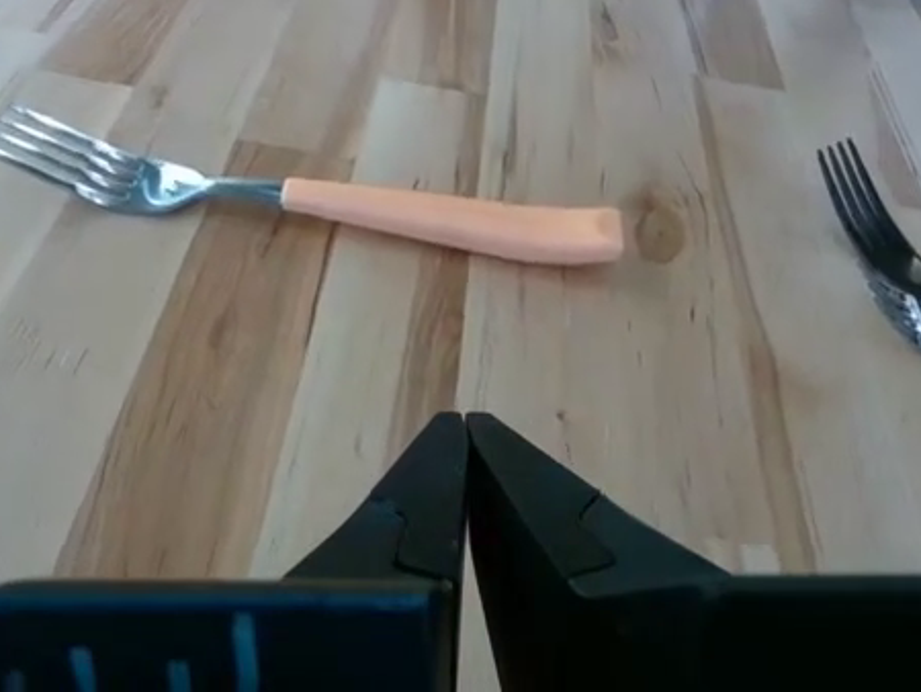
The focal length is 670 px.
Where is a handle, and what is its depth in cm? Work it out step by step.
Pixel: (537, 234)
Opposite edges: (285, 207), (623, 241)
Span in pixels = √((623 − 285)² + (241 − 207)²) = 340 px
True span ≈ 11.1 cm
Depth = focal length × true span / span in pixels = 670 × 11.1 / 340 = 21.9 cm
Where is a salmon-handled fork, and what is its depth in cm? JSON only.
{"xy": [132, 183], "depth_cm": 22.0}
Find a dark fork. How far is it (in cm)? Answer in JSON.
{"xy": [891, 261], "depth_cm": 23.5}
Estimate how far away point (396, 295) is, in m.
0.207
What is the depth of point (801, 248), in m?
0.238
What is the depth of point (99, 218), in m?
0.212
